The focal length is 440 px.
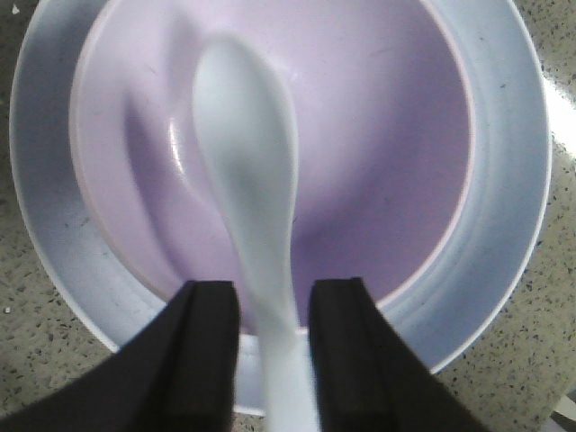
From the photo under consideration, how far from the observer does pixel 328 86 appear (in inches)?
7.82

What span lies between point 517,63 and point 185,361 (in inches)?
7.99

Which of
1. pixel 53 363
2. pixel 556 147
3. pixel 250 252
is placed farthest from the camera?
pixel 556 147

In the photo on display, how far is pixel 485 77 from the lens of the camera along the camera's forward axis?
217 millimetres

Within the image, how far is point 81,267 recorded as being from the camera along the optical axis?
17.5 cm

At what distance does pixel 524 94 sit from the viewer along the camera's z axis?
0.211 metres

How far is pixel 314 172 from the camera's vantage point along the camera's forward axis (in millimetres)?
204

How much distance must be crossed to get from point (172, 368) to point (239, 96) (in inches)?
5.34

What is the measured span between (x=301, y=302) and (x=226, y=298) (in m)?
0.060

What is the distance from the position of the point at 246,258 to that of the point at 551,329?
193 millimetres

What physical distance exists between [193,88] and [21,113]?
6.7cm

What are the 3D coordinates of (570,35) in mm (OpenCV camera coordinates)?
(164, -92, 250)

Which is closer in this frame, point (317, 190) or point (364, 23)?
point (364, 23)

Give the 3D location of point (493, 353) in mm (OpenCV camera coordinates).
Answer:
(114, 82, 237)

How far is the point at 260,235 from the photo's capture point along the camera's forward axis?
14.4cm

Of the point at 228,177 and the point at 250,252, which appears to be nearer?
the point at 250,252

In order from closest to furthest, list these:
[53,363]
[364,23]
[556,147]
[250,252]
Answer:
[250,252], [364,23], [53,363], [556,147]

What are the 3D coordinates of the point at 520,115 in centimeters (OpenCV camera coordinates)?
(11.5, -3.9, 21.3)

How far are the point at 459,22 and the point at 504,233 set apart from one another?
0.338 ft

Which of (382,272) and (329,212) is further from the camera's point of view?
(329,212)

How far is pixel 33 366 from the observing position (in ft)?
0.634

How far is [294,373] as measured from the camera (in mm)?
137

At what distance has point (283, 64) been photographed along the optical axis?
0.201 metres
